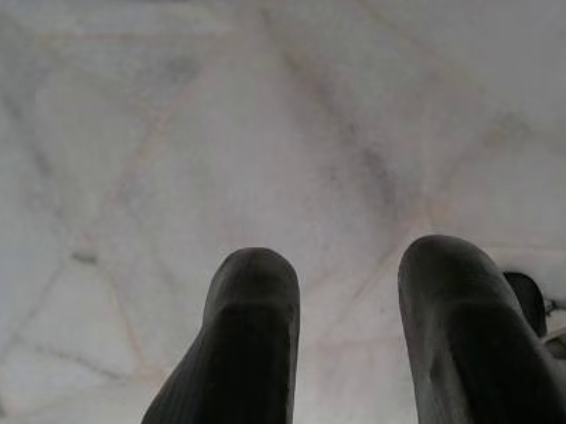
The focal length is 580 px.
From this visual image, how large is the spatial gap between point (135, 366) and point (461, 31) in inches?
21.36

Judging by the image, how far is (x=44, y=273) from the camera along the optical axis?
28.24 inches

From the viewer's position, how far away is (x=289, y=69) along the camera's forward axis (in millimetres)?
659

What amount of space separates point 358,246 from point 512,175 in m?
0.18

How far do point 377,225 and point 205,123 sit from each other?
23.2 cm

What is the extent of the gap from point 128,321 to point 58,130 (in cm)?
24.9

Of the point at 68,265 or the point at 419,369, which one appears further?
the point at 68,265

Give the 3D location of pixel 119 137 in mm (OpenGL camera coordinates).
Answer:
(-195, 88, -698)

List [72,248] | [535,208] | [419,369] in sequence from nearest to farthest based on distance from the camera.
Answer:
[419,369] < [535,208] < [72,248]

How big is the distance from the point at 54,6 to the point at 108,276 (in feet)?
1.11

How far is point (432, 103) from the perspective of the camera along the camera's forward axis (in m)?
0.62

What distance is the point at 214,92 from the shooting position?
675 millimetres

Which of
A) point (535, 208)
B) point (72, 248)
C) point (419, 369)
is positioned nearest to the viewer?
point (419, 369)

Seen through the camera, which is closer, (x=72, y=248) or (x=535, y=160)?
(x=535, y=160)

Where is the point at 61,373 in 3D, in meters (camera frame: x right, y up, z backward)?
(-0.277, -0.203, -0.713)

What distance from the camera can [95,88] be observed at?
0.71 metres

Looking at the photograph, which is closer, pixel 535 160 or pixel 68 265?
pixel 535 160

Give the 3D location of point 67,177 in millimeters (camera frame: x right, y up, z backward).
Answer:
(-263, 42, -712)

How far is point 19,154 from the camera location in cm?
72.6

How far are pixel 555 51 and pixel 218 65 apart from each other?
0.37 meters

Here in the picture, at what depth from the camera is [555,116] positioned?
599mm

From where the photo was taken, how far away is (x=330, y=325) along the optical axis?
25.25 inches

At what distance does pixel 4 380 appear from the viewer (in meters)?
0.73
